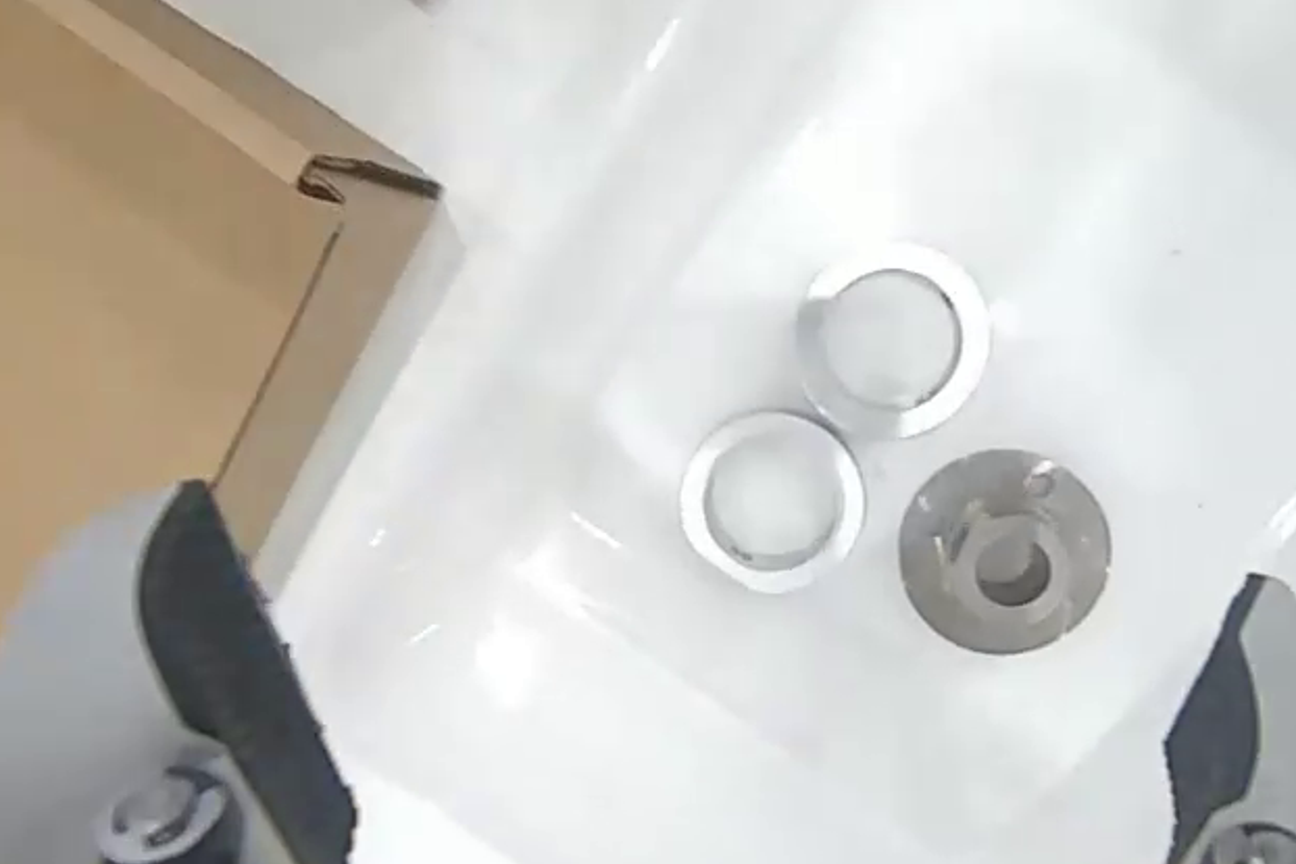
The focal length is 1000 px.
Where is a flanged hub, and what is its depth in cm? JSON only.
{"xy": [1003, 554], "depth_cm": 25.9}
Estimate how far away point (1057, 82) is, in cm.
24.6
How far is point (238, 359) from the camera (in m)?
0.283
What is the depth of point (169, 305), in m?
0.282
